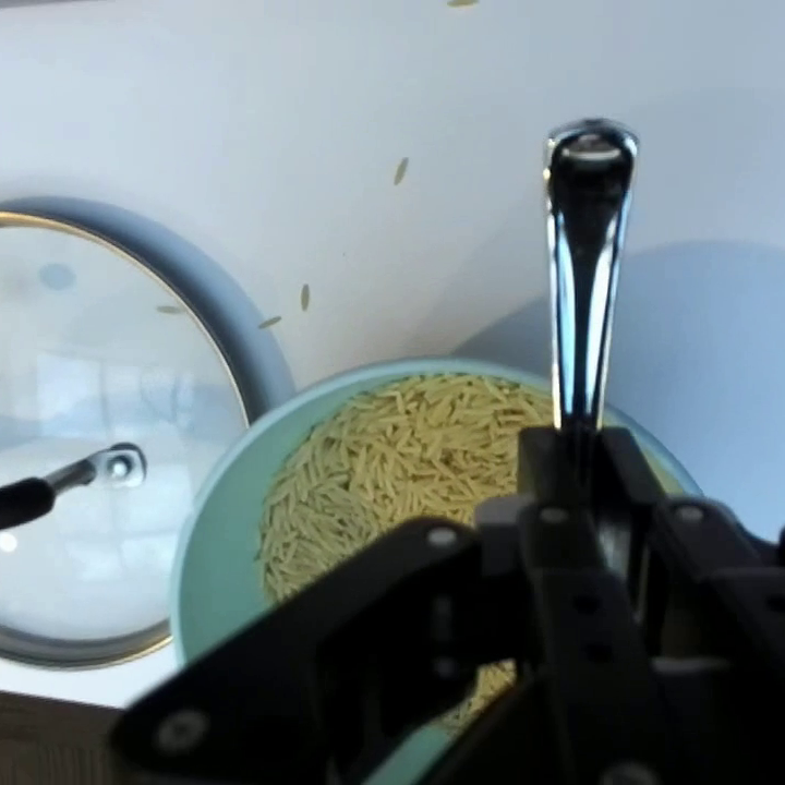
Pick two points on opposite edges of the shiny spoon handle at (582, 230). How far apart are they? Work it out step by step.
Actual span ≈ 6.2 cm
Edge pixels: (561, 429), (595, 119)
Span in pixels = sqrt((595 - 561)^2 + (429 - 119)^2) = 312 px
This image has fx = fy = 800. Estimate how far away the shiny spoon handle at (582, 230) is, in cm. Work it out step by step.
Distance from the camera = focal length * actual span / span in pixels = 800 * 6.2 / 312 = 15.9 cm
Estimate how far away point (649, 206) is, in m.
0.249
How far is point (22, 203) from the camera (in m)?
0.271
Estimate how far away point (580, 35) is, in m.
0.239
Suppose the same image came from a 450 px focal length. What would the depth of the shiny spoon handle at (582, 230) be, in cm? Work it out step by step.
Distance from the camera = focal length * actual span / span in pixels = 450 * 6.2 / 312 = 8.9 cm
